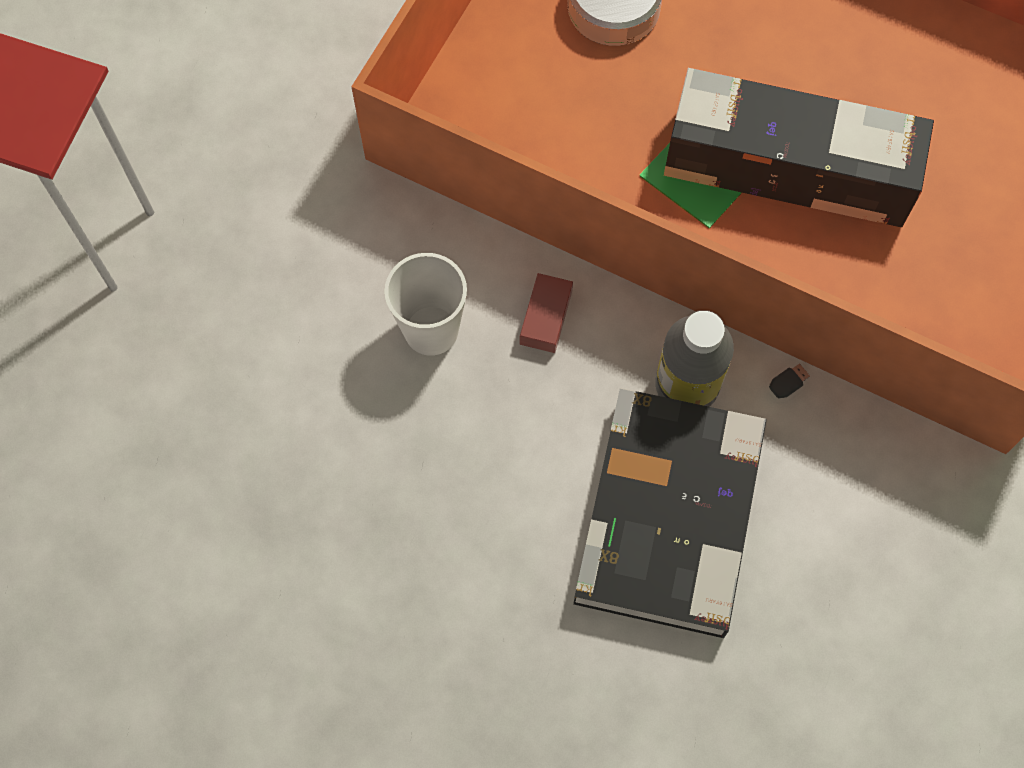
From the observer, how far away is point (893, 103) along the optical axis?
1.323 metres

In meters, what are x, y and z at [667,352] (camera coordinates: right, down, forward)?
(0.121, -0.025, 1.153)

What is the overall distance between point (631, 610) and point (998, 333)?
39.6cm

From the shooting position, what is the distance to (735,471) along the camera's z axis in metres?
1.176

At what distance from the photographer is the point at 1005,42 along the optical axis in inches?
52.93

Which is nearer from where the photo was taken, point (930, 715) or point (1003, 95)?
point (930, 715)

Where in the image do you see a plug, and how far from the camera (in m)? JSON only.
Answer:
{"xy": [788, 381], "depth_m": 1.224}

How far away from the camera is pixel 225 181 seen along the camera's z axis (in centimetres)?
130.1

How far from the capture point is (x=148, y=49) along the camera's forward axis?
134.8cm

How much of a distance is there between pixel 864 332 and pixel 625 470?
215 mm

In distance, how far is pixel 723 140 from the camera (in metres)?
1.230

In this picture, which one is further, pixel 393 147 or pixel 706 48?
pixel 706 48

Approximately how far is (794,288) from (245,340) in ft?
1.500

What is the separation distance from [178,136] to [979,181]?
707 millimetres

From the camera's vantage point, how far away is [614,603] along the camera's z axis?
44.87 inches

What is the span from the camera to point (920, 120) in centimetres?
123.6

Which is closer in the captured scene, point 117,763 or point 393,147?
point 117,763

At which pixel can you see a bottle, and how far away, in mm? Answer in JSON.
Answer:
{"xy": [695, 359], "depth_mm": 1136}

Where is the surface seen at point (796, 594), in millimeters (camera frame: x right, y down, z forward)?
(225, 167, 1171)
